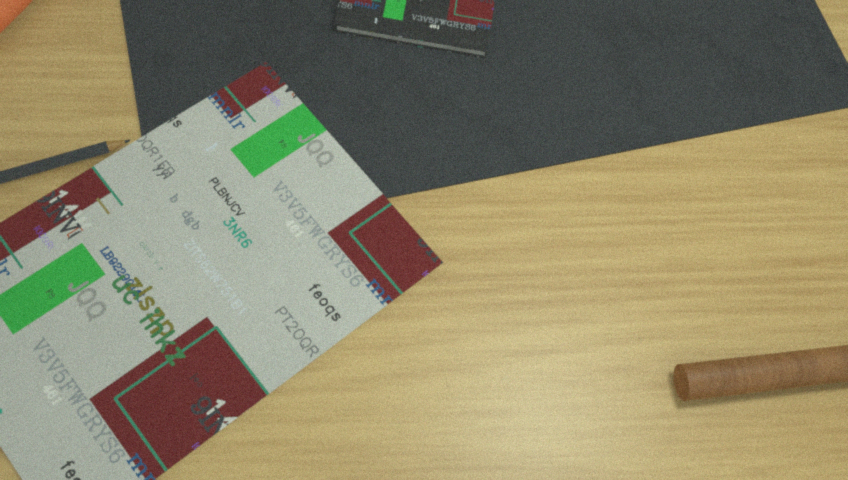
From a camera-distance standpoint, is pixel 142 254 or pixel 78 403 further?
pixel 142 254

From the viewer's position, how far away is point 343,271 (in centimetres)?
60.9

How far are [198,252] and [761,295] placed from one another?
0.401m

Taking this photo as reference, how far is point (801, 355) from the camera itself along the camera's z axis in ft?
1.941

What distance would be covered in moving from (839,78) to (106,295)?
23.21 inches

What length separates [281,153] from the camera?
0.641m

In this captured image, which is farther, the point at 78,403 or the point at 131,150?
the point at 131,150

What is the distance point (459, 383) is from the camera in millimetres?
587

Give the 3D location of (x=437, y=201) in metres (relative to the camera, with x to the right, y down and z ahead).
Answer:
(0.010, -0.028, 0.640)

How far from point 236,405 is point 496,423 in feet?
0.556

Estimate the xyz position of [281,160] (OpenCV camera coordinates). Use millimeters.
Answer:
(-104, -58, 639)

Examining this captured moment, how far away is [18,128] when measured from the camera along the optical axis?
2.079 ft

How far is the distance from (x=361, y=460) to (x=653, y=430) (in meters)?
0.195

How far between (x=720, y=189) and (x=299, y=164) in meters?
0.317

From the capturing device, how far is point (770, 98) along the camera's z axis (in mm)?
701

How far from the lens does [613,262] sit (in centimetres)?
63.3

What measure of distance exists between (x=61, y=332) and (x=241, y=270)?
0.122m

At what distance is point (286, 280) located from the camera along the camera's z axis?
1.977ft

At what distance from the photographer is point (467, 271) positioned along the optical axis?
62.0 cm

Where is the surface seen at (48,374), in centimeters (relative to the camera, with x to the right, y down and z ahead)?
(-24.1, 8.6, 56.3)
